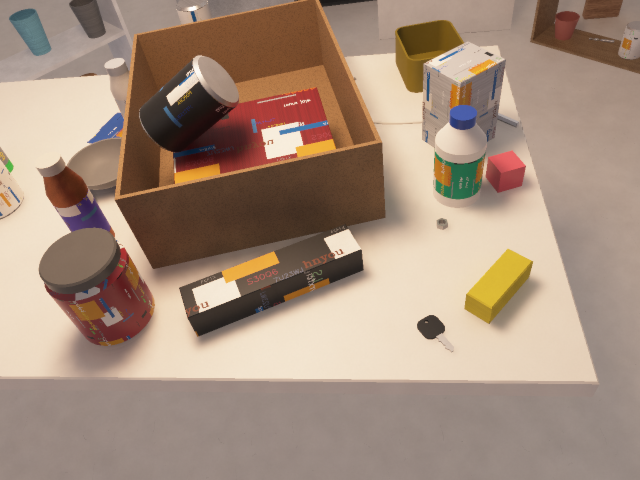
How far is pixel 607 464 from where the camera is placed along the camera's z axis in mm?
1019

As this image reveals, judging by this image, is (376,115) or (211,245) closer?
(211,245)

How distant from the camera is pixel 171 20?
2585 mm

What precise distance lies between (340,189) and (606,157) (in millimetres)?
1271

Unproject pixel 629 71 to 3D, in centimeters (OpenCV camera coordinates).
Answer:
(107.5, -58.5, 185.4)

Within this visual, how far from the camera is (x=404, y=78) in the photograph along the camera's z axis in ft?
2.859

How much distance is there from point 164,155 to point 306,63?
304mm

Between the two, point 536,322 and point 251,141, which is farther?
point 251,141

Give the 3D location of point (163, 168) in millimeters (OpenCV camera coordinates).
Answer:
(-235, -107, 800)

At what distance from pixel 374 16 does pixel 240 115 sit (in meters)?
1.842

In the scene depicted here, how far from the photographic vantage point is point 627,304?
124.4 cm

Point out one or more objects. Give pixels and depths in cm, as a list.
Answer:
- bottle (459, 159): 61.9 cm

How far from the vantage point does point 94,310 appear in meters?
0.545

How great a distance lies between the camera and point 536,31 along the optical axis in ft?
6.674

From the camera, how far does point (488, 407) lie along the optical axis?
112.1 centimetres

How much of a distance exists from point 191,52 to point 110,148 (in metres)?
0.211

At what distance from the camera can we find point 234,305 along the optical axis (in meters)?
0.580
